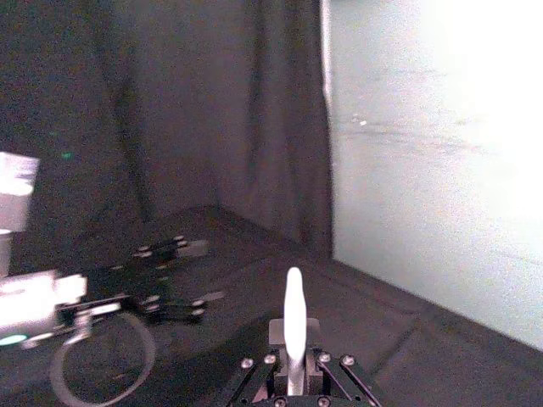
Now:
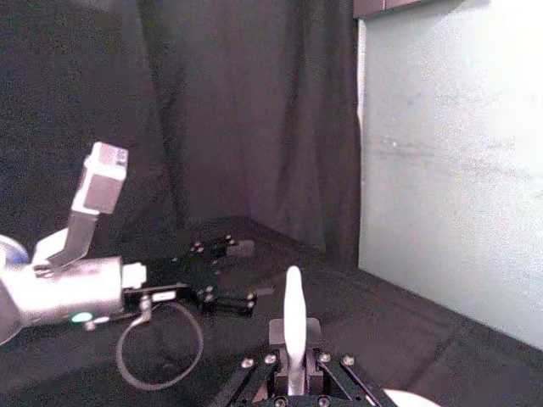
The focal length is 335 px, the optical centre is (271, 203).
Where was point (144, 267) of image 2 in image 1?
[84, 279]
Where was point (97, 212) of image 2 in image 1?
[7, 231]
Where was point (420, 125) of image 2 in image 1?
[387, 102]
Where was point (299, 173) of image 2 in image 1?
[268, 157]
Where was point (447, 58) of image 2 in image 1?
[412, 31]
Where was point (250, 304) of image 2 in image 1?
[198, 311]
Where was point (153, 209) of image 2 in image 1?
[116, 203]
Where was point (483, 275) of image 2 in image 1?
[452, 251]
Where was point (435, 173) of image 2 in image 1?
[404, 151]
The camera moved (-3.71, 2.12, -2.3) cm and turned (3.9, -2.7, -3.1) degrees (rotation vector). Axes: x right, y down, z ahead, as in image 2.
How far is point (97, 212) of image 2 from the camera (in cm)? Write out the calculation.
In image 1: (7, 231)
Lens distortion: small
Without the rotation = (7, 231) rotated by (-3.9, 2.7, 3.1) degrees = (28, 239)
Disparity in x = 28 − 97 = -69 px
Pixels from centre = 28 − 271 = -243 px
Depth = (focal length × move right − pixels from centre × move ahead) ÷ disparity = (335 × (-3.71) − (-243) × (-2.3)) ÷ (-69) = (-1242.85 − 558.9) ÷ (-69) = -1801.75 ÷ (-69) = 26.1 cm
